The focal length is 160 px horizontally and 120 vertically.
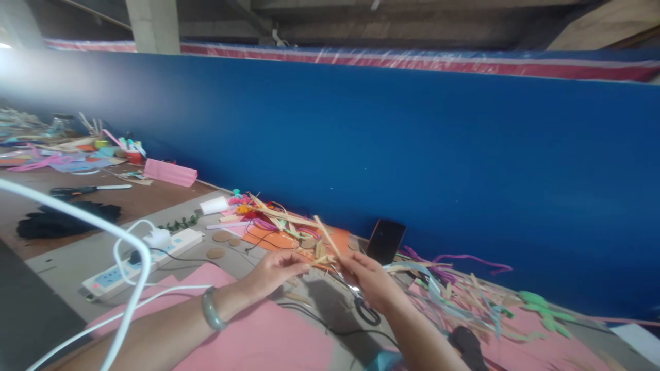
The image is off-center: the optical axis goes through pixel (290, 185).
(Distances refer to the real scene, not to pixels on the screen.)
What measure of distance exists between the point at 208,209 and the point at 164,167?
38.1cm

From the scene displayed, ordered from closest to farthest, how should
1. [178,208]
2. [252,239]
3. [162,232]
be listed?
1. [162,232]
2. [252,239]
3. [178,208]

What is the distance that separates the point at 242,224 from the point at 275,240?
0.123 m

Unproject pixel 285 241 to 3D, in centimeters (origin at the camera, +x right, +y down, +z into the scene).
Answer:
(-1.4, 21.9, 48.4)

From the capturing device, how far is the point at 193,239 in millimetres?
407

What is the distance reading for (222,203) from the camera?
1.798 ft

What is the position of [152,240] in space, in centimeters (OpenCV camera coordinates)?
(-28.1, 14.9, 33.5)

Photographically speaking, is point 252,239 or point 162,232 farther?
point 252,239

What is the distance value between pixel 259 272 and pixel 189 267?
0.610 feet

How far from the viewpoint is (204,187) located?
0.734 meters

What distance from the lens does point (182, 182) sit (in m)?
0.713

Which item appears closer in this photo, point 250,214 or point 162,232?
point 162,232

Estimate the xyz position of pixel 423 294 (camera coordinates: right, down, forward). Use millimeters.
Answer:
(322, 352, 397)

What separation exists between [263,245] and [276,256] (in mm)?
171

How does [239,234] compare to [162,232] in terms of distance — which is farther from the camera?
[239,234]

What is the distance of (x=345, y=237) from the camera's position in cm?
54.5

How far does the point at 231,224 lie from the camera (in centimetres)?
51.1

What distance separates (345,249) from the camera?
496 millimetres

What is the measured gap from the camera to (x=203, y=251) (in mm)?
399

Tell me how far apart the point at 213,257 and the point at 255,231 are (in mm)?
139

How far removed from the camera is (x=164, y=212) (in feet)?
1.644

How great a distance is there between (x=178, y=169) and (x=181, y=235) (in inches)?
17.27

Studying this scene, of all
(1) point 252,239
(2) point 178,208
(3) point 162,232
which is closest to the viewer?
(3) point 162,232
